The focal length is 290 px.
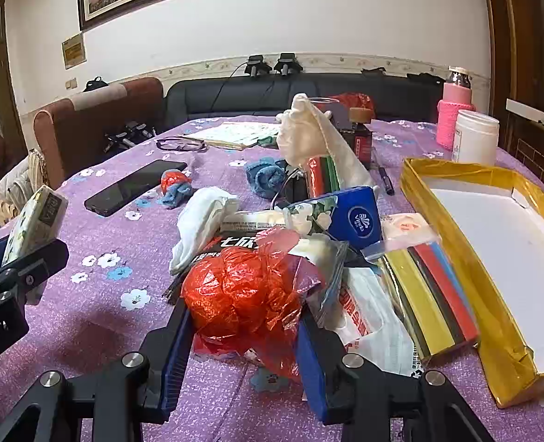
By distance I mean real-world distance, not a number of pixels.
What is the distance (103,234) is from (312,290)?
0.885 ft

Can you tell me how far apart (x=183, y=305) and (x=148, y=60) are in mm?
2225

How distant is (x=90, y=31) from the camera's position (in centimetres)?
162.9

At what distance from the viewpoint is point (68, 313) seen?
18.0cm

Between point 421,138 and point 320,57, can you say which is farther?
point 320,57

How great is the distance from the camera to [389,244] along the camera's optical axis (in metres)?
0.219

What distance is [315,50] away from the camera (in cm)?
153.5

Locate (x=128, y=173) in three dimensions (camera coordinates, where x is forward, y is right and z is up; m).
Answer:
(0.446, -0.246, 0.085)

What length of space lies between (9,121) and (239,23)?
8.662 feet

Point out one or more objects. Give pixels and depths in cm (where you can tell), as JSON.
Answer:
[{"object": "blue tissue pack", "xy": [355, 217], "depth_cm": 21.5}, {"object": "pink bottle", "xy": [453, 115]}, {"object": "crumpled red plastic bag", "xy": [239, 286], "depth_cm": 10.4}, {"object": "white cloth", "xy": [202, 221], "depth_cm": 21.6}, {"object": "white jar", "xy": [476, 138], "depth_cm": 36.4}, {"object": "gold-edged open box", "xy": [522, 263]}]

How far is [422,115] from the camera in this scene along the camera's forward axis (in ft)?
4.495

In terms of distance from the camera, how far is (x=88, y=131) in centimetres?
123.0

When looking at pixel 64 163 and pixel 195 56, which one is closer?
pixel 64 163

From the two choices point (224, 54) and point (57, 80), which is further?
point (57, 80)

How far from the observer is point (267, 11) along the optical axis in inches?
57.27

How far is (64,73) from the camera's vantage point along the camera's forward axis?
185.8 centimetres

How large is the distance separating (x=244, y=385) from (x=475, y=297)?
168 mm

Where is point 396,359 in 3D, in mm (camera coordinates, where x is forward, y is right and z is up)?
(120, 63, -67)
